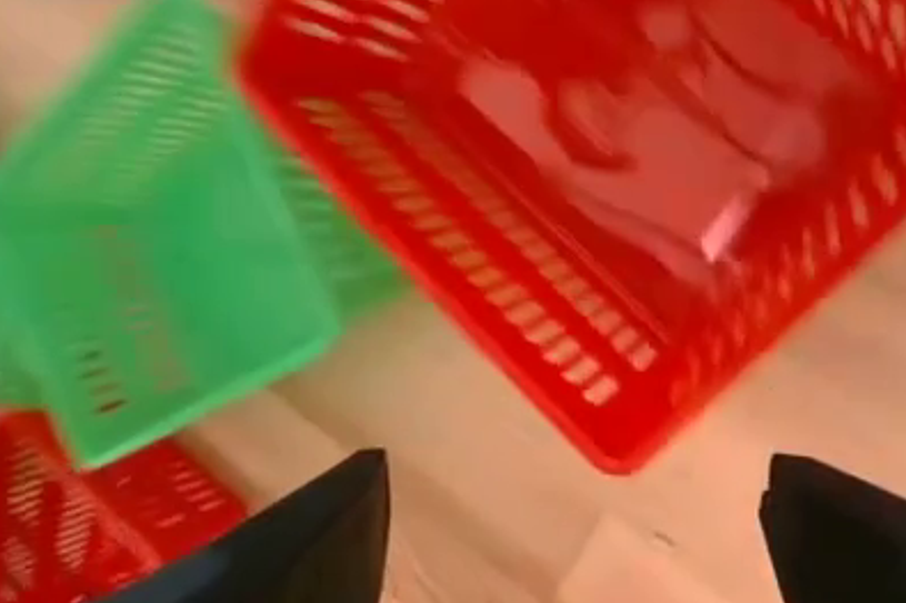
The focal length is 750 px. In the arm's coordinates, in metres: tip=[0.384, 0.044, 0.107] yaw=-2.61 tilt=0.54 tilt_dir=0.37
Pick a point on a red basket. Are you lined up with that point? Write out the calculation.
Red basket: pixel (636, 150)
Spot straight below the gripper: (705, 374)
Error right in the image ≈ -0.036 m
Error up in the image ≈ 0.045 m
Image right, in the arm's axes = (cos(yaw), sin(yaw)) = (cos(-2.61), sin(-2.61)) = (-0.862, -0.507)
Image up, in the arm's axes = (-sin(yaw), cos(yaw)) = (0.507, -0.862)
Move = error right * image right + error up * image up = -0.036 * (-0.862, -0.507) + 0.045 * (0.507, -0.862) = (0.054, -0.021) m
Goal = tip + move = (0.384, 0.044) + (0.054, -0.021) = (0.438, 0.023) m
Distance to move = sqrt(0.054^2 + (-0.021)^2) = 0.058 m
Lined up (within 0.02 m)? 0.058 >= 0.02, so no
